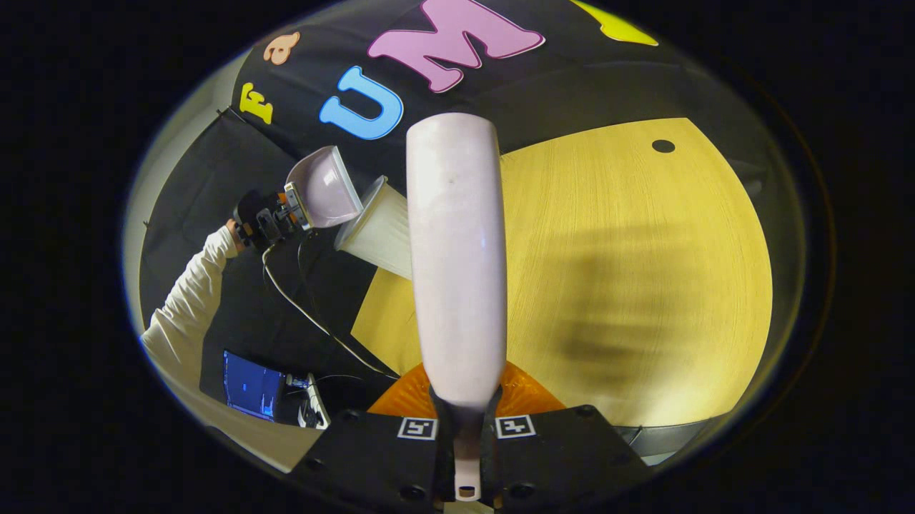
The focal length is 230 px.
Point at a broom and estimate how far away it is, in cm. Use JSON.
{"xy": [457, 257], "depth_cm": 8.4}
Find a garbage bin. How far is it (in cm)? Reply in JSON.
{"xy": [379, 232], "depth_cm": 44.9}
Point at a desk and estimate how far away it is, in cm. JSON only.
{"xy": [629, 285], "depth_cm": 25.9}
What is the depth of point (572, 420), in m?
0.055
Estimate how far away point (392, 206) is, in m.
0.448
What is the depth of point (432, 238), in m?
0.086
